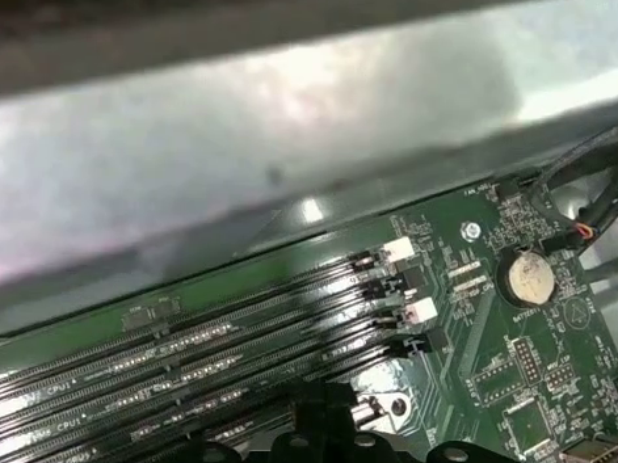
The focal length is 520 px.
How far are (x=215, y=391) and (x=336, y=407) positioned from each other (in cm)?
4.2

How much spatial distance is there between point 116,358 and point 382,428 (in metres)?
0.089

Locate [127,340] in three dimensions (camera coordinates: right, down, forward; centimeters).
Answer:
(-5.5, 3.3, 15.8)

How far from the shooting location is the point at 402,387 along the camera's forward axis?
0.182 metres

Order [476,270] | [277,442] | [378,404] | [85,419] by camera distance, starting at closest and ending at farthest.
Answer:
[277,442]
[85,419]
[378,404]
[476,270]

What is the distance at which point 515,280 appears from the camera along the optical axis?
0.646ft

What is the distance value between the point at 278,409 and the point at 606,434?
12.9 centimetres

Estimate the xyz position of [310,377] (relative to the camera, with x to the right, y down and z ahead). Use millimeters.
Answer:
(0, 48, 173)

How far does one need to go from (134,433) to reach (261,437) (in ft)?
0.127

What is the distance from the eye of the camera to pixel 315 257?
180 millimetres

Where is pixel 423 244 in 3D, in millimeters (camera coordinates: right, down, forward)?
(42, 5, 195)

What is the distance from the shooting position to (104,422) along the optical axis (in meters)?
0.152

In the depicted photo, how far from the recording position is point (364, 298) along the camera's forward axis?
181 mm

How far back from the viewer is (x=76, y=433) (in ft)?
0.491

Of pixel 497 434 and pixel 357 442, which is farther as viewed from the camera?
pixel 497 434

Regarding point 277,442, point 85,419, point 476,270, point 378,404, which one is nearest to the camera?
point 277,442

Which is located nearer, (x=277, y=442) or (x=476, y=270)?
(x=277, y=442)

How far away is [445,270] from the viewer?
0.196 meters

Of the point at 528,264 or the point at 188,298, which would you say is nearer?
the point at 188,298

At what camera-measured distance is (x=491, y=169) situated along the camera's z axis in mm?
197

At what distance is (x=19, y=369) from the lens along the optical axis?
0.486 feet

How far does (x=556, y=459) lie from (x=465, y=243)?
85mm

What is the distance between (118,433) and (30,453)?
0.078 feet
